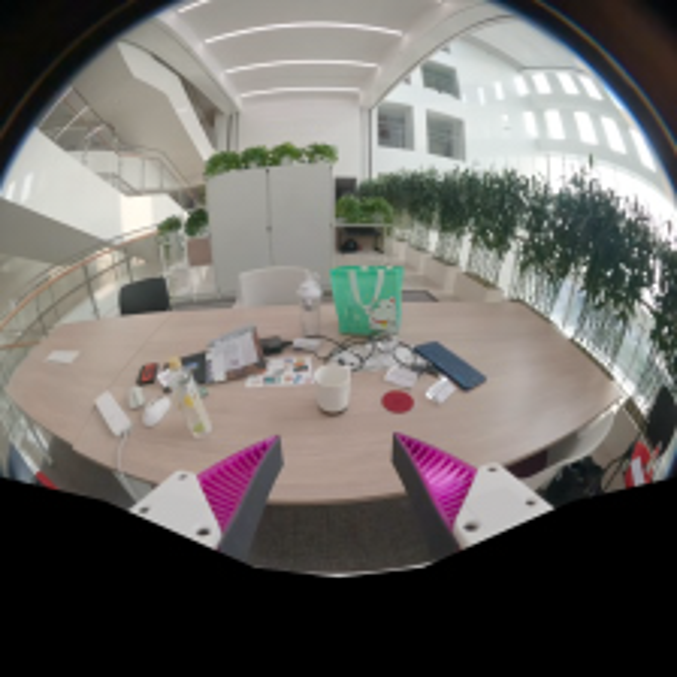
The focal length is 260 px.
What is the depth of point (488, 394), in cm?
70.9
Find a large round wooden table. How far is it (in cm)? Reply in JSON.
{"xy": [515, 379], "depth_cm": 76.6}
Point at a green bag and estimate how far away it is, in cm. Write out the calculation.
Position in the image: (367, 297)
Edge pixels: (336, 302), (400, 302)
Span in pixels = 400 - 336 = 64 px
Physical span ≈ 23.8 cm
Distance = focal length × physical span / span in pixels = 260 × 23.8 / 64 = 96.7 cm
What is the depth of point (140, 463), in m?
0.455
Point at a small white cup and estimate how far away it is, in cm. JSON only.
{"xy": [333, 388], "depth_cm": 61.9}
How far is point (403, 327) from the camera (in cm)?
109.7
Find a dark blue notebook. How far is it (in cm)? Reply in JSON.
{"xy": [448, 367], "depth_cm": 82.4}
